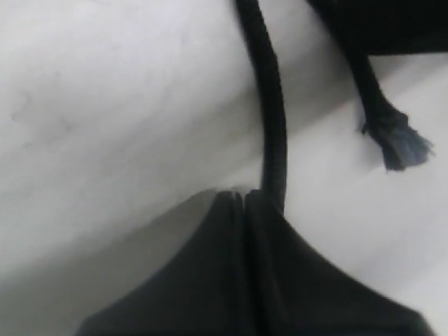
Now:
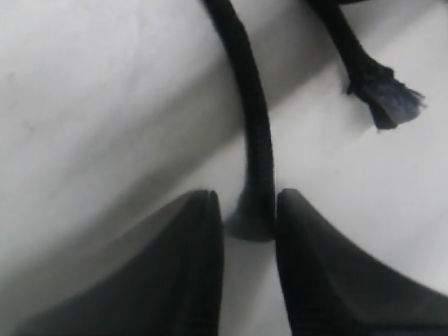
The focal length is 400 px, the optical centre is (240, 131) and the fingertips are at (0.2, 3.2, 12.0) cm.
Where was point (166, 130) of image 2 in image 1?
[192, 145]
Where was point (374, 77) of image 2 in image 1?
[390, 121]
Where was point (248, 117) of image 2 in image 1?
[268, 142]
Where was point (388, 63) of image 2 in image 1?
[404, 109]
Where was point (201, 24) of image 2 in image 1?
[237, 50]
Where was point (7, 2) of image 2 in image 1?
[63, 5]
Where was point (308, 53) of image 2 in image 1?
[330, 90]
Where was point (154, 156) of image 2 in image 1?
[178, 167]
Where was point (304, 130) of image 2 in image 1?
[318, 162]
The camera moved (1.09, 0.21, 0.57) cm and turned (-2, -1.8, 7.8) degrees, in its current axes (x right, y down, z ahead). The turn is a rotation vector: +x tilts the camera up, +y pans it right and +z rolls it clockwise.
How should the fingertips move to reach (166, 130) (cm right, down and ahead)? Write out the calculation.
Same point in image 1: (192, 145)
Lens distortion: small
With the camera's turn undone = (192, 145) rotated by (2, 1.8, -7.8) degrees = (206, 137)
Disparity in x = 206 − 166 = 40 px
Pixels from centre = 206 − 240 = -34 px
Depth = (focal length × move right − pixels from centre × move ahead) ÷ disparity = (400 × 1.09 − (-34) × 0.57) ÷ 40 = (436 − (-19.38)) ÷ 40 = 455.38 ÷ 40 = 11.4 cm
Right of the camera = (x − centre x) × depth ÷ focal length = (166 − 240) × 11.4 ÷ 400 = -2.1 cm
Down from the camera = (y − centre y) × depth ÷ focal length = (130 − 131) × 11.4 ÷ 400 = 0.0 cm
From the fingertips = (right, down, depth) − fingertips = (-2.1, 0.0, 11.4) − (0.2, 3.2, 12.0) = (-2.3, -3.2, -0.6) cm
Is that point where the fingertips would close? no
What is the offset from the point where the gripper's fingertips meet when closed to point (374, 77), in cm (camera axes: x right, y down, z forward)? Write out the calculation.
Same point in image 1: (390, 121)
Lens distortion: small
With the camera's turn undone = (390, 121) rotated by (2, 1.8, -7.8) degrees = (401, 85)
Disparity in x = 401 − 374 = 27 px
Pixels from centre = 401 − 240 = 161 px
Depth = (focal length × move right − pixels from centre × move ahead) ÷ disparity = (400 × 1.09 − 161 × 0.57) ÷ 27 = (436 − 91.77) ÷ 27 = 344.23 ÷ 27 = 12.7 cm
Right of the camera = (x − centre x) × depth ÷ focal length = (374 − 240) × 12.7 ÷ 400 = 4.3 cm
Down from the camera = (y − centre y) × depth ÷ focal length = (77 − 131) × 12.7 ÷ 400 = -1.7 cm
From the fingertips = (right, down, depth) − fingertips = (4.3, -1.7, 12.7) − (0.2, 3.2, 12.0) = (4.1, -4.9, 0.7) cm
Is that point where the fingertips would close? no
